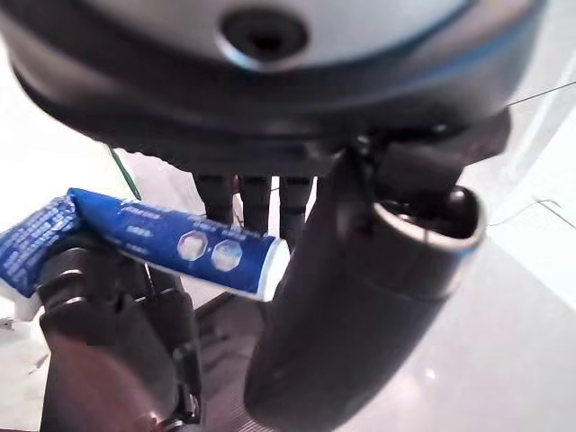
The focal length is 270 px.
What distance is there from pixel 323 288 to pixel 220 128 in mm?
40

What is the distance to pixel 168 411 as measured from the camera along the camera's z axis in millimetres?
143

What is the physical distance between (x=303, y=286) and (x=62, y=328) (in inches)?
4.48

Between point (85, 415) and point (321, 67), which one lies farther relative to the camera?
point (85, 415)

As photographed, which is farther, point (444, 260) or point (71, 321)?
point (71, 321)

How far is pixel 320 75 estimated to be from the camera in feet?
0.137

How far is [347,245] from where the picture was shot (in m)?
0.056

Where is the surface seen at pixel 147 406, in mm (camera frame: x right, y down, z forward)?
(-70, 88, 132)

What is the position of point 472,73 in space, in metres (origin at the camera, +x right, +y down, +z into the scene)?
(0.028, -0.024, 0.041)

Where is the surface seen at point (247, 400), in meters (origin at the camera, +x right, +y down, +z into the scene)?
(-0.014, 0.057, 0.088)

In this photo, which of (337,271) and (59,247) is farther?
(59,247)

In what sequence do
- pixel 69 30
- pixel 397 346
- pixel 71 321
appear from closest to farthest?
pixel 69 30 < pixel 397 346 < pixel 71 321

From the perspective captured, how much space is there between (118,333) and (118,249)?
3.9 cm

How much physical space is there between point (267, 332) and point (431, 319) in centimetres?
4.4

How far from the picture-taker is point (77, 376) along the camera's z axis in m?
0.118

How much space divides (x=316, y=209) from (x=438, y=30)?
0.124 feet

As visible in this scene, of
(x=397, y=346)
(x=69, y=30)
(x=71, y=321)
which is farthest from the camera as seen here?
(x=71, y=321)

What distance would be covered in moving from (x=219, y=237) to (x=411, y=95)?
96 mm

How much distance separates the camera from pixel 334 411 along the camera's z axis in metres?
0.074

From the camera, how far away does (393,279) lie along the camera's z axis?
0.179ft

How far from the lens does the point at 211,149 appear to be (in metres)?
0.053

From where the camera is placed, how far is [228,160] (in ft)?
0.184

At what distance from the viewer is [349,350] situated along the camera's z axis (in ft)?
0.209
